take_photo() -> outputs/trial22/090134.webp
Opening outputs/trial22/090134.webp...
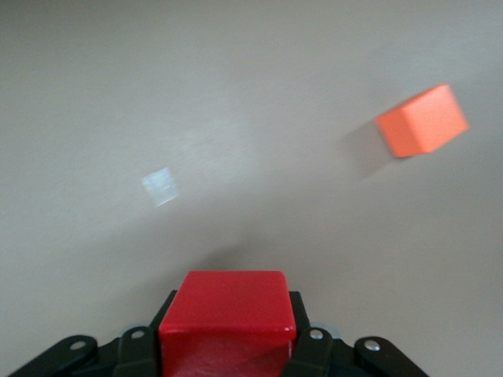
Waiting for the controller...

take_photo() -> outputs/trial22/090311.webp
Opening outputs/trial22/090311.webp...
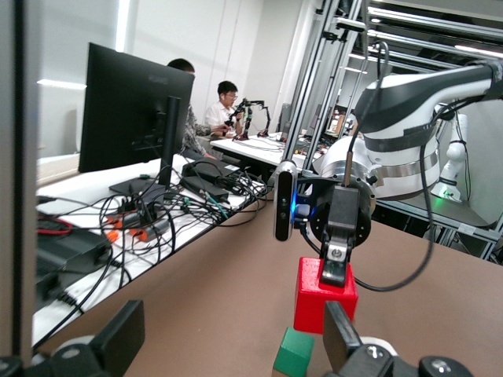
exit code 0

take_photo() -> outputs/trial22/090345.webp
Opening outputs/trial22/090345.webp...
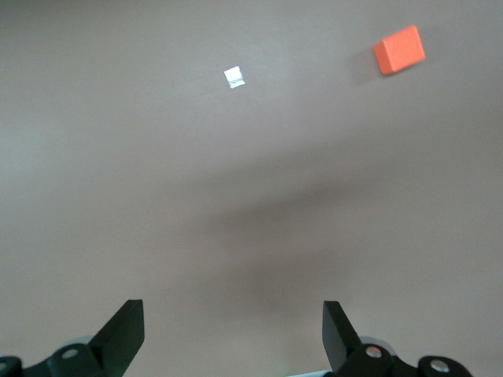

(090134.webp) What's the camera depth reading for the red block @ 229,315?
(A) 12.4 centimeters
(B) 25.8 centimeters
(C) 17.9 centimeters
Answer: (A)
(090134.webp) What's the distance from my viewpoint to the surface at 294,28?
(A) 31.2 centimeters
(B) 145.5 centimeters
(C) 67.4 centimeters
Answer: (A)
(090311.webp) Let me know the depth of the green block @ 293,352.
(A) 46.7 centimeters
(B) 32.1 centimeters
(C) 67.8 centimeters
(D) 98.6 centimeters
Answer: (A)
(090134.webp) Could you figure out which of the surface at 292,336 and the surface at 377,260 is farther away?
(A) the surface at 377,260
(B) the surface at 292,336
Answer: (A)
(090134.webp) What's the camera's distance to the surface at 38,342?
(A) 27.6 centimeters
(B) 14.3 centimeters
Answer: (A)
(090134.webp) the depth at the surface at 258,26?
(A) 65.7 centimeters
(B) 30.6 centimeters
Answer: (B)
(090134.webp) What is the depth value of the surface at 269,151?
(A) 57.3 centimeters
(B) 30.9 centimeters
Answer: (B)
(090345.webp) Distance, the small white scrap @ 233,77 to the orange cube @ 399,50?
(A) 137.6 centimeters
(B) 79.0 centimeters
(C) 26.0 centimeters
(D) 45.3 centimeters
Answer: (C)
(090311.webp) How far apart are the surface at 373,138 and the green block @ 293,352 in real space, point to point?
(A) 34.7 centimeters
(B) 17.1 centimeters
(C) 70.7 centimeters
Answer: (A)
